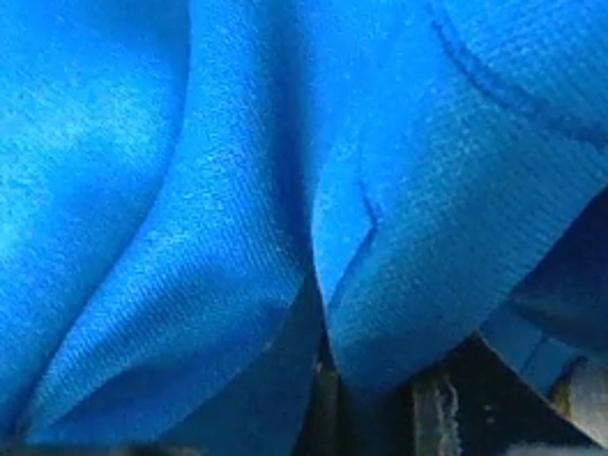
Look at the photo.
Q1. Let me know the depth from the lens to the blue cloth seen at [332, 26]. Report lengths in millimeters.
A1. ~114 mm.

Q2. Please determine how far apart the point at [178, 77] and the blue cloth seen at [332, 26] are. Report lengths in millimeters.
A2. ~27 mm.

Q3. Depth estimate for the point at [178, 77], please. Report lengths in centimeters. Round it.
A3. ~13 cm.

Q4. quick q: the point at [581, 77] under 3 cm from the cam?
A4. Nope.

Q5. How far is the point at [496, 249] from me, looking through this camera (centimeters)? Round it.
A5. ~9 cm.

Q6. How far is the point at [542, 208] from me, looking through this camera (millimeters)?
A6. ~90 mm.

